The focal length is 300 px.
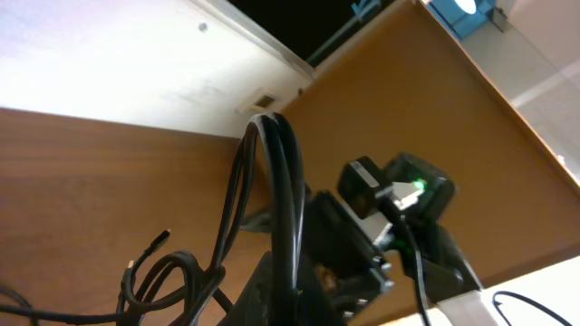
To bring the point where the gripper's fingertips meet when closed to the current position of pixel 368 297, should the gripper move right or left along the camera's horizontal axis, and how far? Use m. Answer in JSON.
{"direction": "right", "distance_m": 0.066}

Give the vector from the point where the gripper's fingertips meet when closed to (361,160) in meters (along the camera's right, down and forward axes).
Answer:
(0.064, -0.036, 0.168)

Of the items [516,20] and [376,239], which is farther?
[516,20]

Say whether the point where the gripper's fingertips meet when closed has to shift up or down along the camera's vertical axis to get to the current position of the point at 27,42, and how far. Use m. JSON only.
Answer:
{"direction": "up", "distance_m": 0.228}

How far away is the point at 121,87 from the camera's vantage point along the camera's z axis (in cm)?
64.6

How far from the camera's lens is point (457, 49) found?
36.14 inches

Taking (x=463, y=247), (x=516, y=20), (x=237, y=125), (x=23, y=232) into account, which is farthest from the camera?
(x=516, y=20)

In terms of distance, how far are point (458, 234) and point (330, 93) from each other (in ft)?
2.113

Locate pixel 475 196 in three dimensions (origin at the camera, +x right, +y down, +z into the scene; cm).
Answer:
(56.4, 10.2, 89.2)

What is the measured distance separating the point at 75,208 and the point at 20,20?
0.314 meters

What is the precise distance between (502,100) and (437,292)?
2.458ft

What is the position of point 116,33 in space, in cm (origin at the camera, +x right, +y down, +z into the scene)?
(-31.7, -23.7, 53.1)

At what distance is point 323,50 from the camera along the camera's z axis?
1.131 meters

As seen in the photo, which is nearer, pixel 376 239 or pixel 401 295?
pixel 376 239

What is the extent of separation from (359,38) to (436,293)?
37.37 inches

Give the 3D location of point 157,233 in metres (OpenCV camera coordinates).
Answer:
(-0.293, 0.153, 0.645)

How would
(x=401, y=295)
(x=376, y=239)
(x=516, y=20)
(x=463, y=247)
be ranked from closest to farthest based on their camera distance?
(x=376, y=239) < (x=463, y=247) < (x=401, y=295) < (x=516, y=20)

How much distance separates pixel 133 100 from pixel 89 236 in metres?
0.332

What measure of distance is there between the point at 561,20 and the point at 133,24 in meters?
2.002

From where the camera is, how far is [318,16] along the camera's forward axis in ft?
3.039

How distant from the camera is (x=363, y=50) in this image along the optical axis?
1056 mm

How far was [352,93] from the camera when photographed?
107.1 cm

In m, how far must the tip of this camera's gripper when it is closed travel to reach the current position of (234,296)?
0.695

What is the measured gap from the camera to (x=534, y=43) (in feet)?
5.639

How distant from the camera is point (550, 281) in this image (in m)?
0.983

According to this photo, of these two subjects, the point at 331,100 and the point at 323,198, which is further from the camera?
the point at 331,100

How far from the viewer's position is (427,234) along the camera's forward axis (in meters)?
0.338
